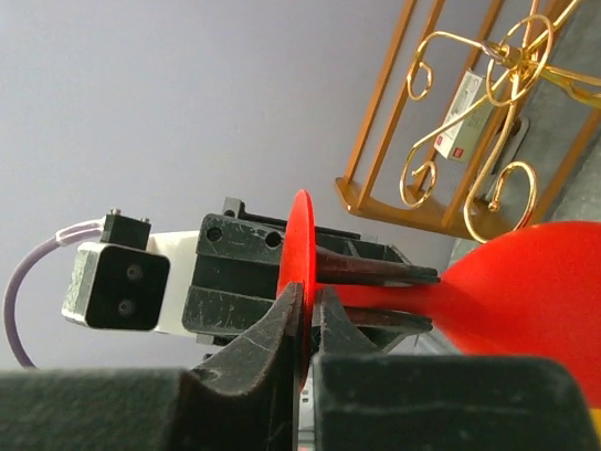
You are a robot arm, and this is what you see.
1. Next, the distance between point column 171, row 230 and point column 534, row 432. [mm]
809
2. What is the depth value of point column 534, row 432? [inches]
1
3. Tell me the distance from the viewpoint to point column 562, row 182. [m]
0.59
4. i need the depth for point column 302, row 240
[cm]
16
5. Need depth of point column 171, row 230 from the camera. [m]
0.80
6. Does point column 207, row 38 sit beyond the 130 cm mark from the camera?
nope
